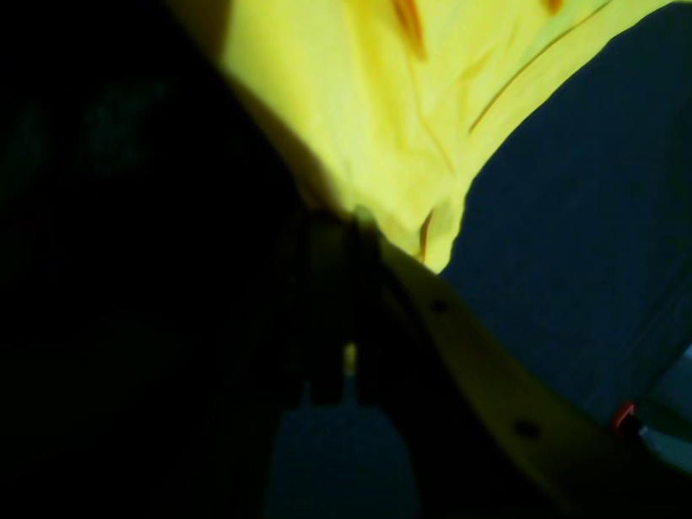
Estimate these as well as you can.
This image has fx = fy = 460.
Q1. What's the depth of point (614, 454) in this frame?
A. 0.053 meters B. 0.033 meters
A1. A

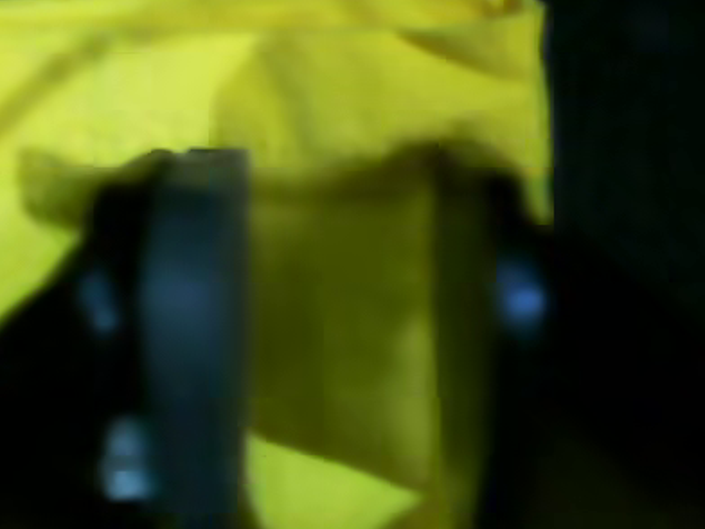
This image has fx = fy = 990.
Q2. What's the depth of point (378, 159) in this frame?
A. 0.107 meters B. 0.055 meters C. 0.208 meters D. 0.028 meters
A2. A

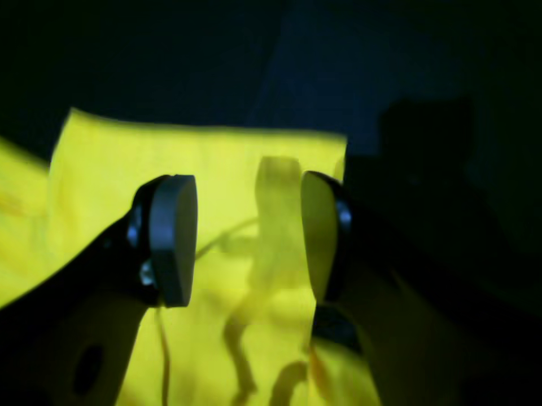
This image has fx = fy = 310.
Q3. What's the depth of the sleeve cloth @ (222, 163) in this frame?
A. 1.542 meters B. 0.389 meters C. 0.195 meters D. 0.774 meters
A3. C

